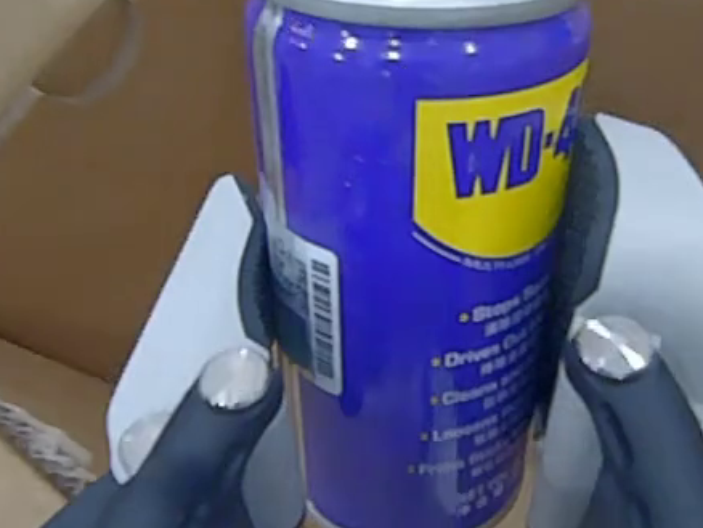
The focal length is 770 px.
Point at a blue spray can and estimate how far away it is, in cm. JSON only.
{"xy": [414, 13], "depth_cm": 8.0}
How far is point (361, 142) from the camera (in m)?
0.086
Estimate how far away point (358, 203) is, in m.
0.090
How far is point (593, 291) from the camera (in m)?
0.088
